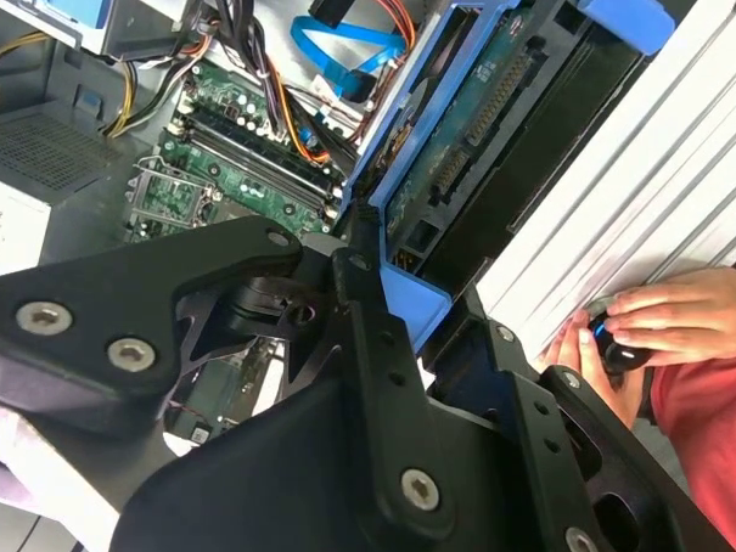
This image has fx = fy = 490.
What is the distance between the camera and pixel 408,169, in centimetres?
Roughly 14.6 cm.
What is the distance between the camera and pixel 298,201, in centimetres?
Roughly 44.2 cm.
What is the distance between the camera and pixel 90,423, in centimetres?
Roughly 6.3 cm.
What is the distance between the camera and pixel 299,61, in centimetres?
Roughly 40.7 cm.
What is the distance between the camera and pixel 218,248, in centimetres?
Roughly 9.6 cm.
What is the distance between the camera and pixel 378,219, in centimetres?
Roughly 14.4 cm.
